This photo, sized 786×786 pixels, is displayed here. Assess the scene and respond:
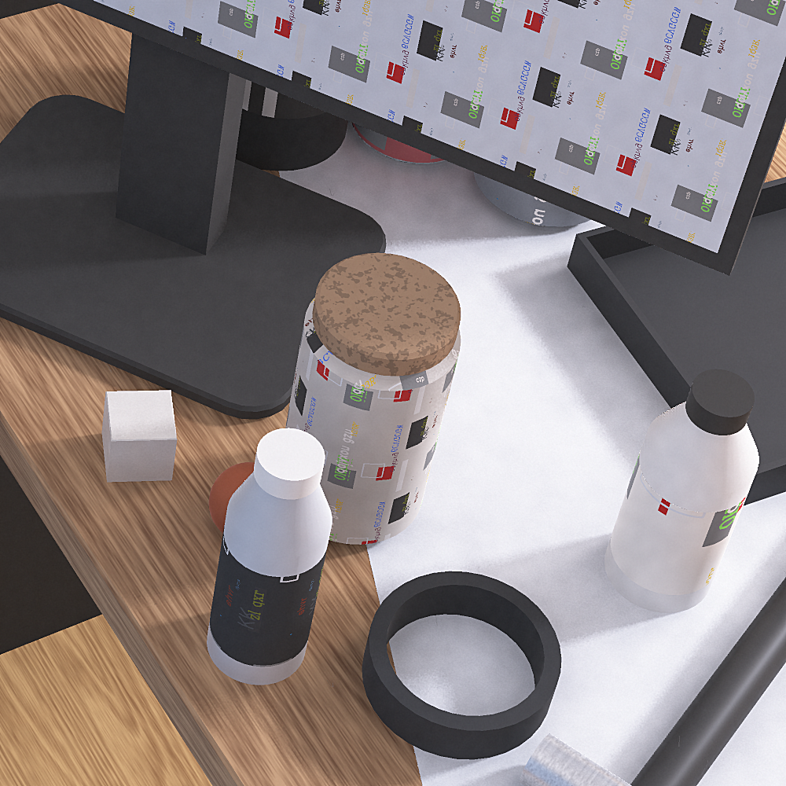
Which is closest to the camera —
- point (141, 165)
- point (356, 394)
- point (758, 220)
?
point (356, 394)

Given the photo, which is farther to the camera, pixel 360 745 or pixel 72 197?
pixel 72 197

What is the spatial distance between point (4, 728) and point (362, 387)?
109.2cm

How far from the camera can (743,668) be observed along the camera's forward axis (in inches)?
46.58

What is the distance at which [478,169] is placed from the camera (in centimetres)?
120.2

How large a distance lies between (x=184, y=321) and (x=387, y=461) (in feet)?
0.582

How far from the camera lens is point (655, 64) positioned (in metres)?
1.117

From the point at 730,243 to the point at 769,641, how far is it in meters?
0.195

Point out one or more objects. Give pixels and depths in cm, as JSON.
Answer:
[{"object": "bottle", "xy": [271, 562], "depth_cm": 109.7}]

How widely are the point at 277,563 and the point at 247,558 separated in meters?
0.014

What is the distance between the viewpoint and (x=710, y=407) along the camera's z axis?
3.751 feet

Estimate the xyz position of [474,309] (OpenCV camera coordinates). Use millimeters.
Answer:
(45, -46, 1353)

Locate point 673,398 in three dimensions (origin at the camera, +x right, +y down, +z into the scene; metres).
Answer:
(0.150, 0.003, 1.320)

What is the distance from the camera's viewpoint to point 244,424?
127.3 centimetres

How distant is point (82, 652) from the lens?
86.78 inches

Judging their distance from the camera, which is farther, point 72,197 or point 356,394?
point 72,197

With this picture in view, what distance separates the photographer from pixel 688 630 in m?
1.226

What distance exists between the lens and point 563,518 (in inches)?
49.71
